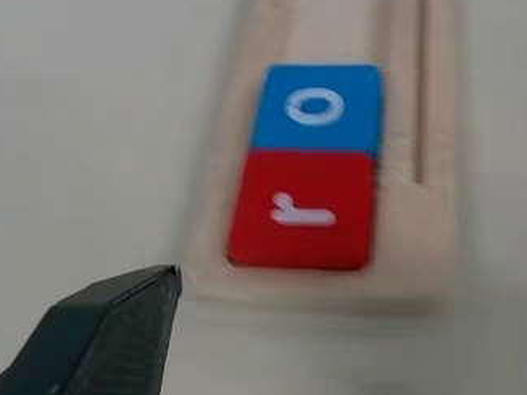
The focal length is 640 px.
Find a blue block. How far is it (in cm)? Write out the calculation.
Location: (313, 105)
Edge pixels: (259, 103), (381, 111)
Size in the image = √((381 − 259)² + (111 − 103)²) = 122 px
True size ≈ 3.3 cm
Distance from the camera = focal length × true size / size in the image = 640 × 3.3 / 122 = 17.3 cm
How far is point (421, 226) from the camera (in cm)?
15.3
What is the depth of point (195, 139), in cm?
17.5
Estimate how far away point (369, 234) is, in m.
0.148
